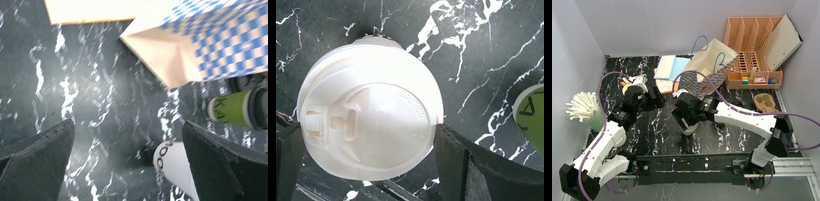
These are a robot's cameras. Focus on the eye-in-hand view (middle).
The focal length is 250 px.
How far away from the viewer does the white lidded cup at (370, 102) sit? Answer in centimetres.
13.4cm.
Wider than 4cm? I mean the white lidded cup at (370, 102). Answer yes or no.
Yes.
